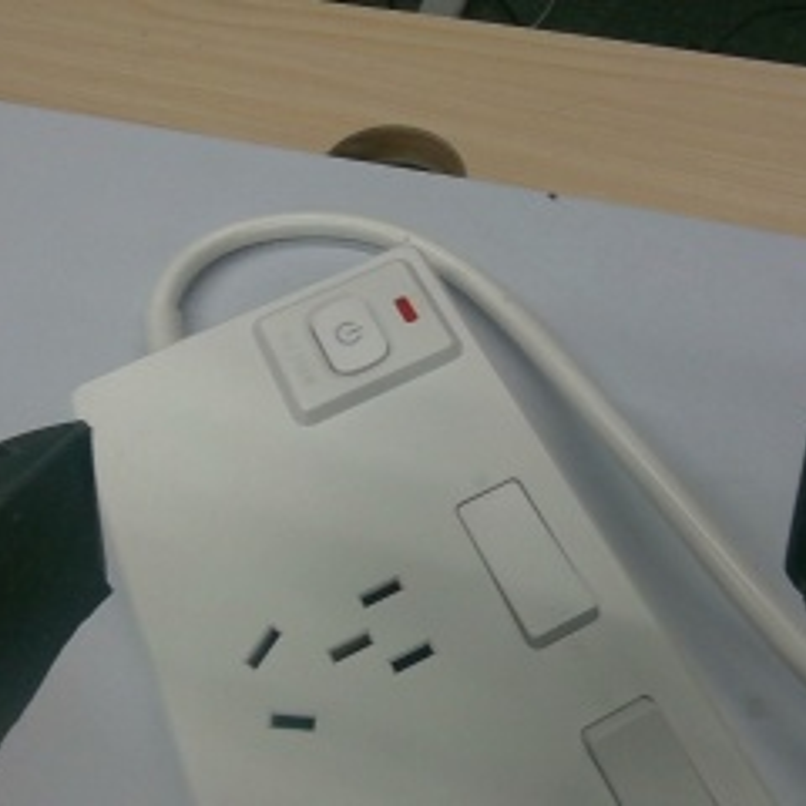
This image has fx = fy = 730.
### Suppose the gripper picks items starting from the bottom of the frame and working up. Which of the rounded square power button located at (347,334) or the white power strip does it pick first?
the white power strip

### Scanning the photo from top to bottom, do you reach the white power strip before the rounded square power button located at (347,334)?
no

